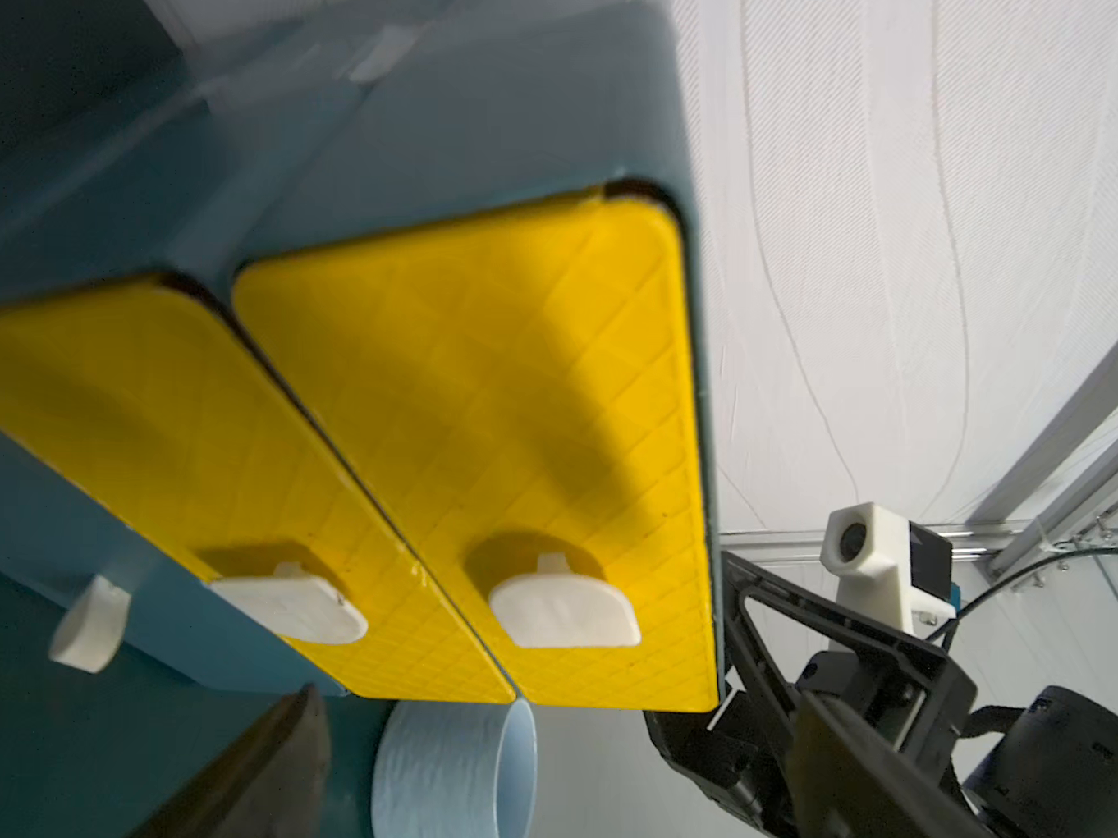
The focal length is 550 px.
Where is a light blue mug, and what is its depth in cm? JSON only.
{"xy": [456, 784], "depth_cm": 33.9}
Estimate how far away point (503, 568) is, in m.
0.129
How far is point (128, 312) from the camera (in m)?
0.087
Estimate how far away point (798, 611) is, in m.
0.177
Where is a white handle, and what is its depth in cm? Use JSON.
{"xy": [561, 615], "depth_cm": 12.7}
